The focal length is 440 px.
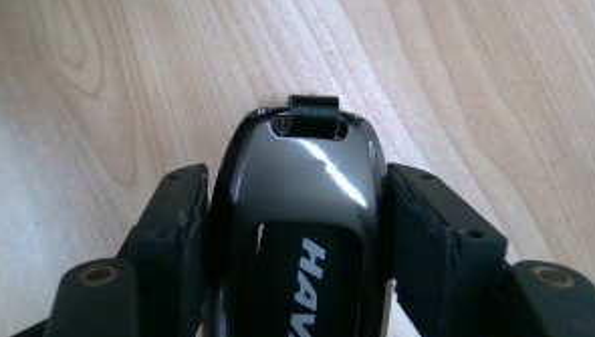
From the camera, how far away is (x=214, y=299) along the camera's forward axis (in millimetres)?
84

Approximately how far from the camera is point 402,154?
0.165 m

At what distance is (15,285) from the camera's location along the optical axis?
0.496 feet

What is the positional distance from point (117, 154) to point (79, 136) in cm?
1.7

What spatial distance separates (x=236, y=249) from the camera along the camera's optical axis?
81mm

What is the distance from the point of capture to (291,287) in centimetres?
8.2

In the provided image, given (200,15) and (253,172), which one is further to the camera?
(200,15)

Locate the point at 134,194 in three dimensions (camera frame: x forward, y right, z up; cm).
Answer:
(15.7, -6.1, -1.0)

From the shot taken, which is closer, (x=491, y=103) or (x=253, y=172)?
(x=253, y=172)

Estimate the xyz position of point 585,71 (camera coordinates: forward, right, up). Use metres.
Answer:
(0.172, 0.106, 0.036)

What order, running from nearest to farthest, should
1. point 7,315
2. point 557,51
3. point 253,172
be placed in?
1. point 253,172
2. point 7,315
3. point 557,51

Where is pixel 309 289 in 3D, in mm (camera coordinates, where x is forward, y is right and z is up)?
(82, 2, -23)

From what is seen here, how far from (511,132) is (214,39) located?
0.116m

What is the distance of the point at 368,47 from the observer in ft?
0.554

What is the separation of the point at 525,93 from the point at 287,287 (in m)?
0.132

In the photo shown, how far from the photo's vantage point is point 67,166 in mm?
157

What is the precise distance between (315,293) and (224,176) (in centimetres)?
2.8

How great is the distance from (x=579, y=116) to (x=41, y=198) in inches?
7.94

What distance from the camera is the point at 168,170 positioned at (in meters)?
0.159

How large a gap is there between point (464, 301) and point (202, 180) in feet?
0.178

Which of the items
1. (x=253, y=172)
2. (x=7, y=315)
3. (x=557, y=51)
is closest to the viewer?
(x=253, y=172)

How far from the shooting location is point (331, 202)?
8.1 cm
